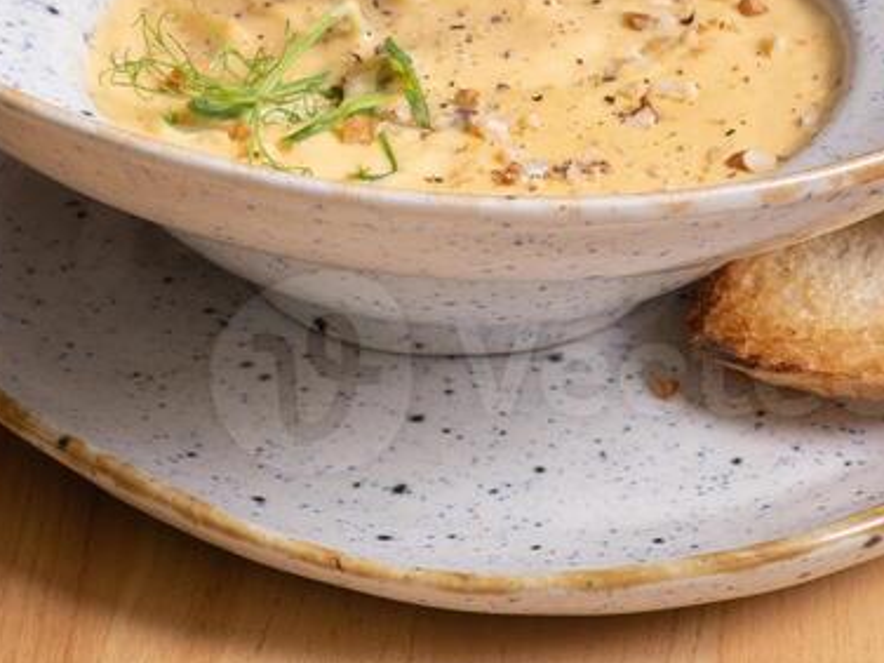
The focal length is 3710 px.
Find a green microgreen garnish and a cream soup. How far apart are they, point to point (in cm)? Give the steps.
Green microgreen garnish: at (269, 88), depth ≈ 59.1 cm
Cream soup: at (473, 43), depth ≈ 61.4 cm
Offset in the image plane ≈ 3.2 cm
Depth offset = 61.4 − 59.1 = 2.3 cm
Straight-line distance = √(offset in the image plane² + depth offset²) = √(3.2² + 2.3²) = 3.9 cm
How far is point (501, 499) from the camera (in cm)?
55.2
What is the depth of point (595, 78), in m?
0.605
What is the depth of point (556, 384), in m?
0.576
